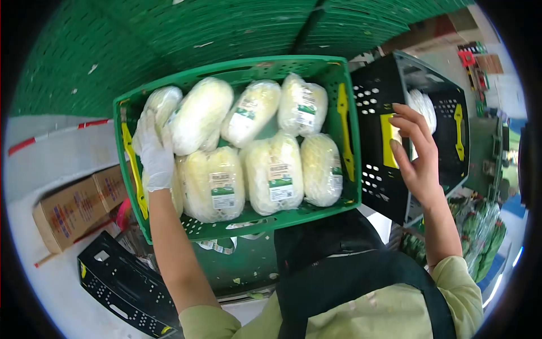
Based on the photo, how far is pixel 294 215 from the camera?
0.436 meters

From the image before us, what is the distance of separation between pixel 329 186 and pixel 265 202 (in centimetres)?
15.7

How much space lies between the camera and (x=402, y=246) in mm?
1431

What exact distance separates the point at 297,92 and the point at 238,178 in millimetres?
295

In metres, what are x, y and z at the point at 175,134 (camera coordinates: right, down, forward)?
(-0.204, -0.070, 0.340)

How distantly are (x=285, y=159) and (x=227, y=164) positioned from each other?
5.46 inches

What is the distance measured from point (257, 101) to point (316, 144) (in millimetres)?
201

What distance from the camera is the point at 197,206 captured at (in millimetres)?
394

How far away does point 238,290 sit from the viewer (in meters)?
1.396

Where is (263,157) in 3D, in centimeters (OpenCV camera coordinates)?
(-1.0, -2.0, 39.2)

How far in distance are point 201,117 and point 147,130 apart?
13.3 cm

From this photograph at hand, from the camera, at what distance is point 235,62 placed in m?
0.337

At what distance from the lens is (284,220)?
1.414 ft

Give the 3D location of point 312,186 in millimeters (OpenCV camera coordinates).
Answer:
(109, 51, 417)

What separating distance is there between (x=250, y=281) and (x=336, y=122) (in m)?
1.541

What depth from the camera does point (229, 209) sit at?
0.413m

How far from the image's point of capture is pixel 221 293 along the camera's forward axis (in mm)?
1360

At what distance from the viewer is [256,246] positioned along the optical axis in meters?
1.282
